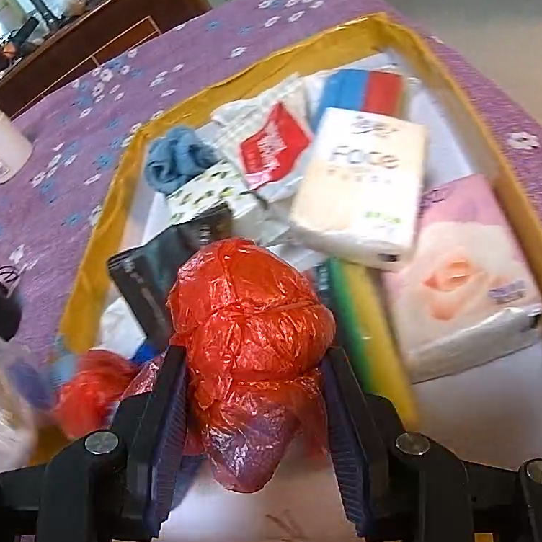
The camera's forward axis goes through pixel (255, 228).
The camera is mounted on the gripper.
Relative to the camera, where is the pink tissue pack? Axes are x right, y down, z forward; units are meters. 0.075, 0.020, 0.142
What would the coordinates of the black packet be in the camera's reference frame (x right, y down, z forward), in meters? -0.049, 0.014, 0.199
